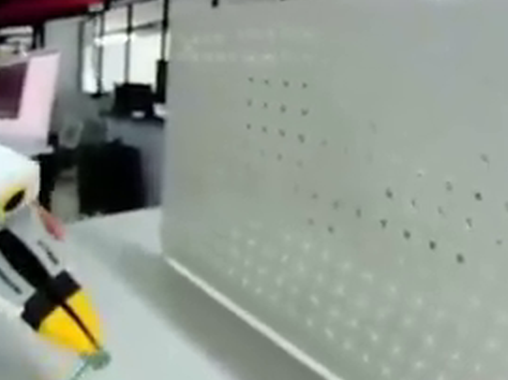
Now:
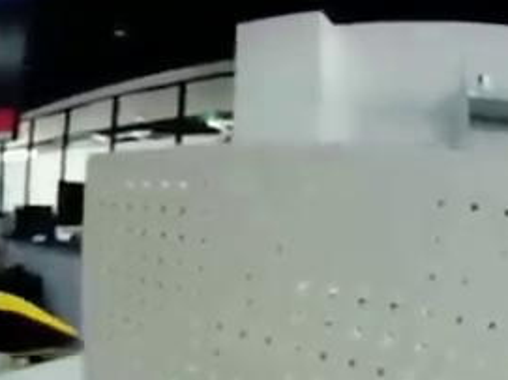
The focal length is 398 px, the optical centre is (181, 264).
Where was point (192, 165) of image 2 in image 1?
[258, 21]
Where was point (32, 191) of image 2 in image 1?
[132, 71]
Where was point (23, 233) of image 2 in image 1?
[122, 109]
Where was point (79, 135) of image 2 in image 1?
[179, 19]
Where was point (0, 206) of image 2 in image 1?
[99, 87]
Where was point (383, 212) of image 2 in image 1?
[417, 60]
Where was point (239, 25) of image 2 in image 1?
out of view
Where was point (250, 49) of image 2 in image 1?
out of view
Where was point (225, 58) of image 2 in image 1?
out of view
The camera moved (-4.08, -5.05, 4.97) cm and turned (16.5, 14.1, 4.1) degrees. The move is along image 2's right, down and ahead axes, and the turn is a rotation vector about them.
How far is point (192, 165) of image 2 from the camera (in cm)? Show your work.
Match in image 1: (258, 21)
Lens distortion: too large to triangulate
Depth ≈ 36.9 cm
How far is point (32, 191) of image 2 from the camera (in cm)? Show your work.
Match in image 1: (132, 71)
Lens distortion: too large to triangulate
Depth ≈ 513.7 cm
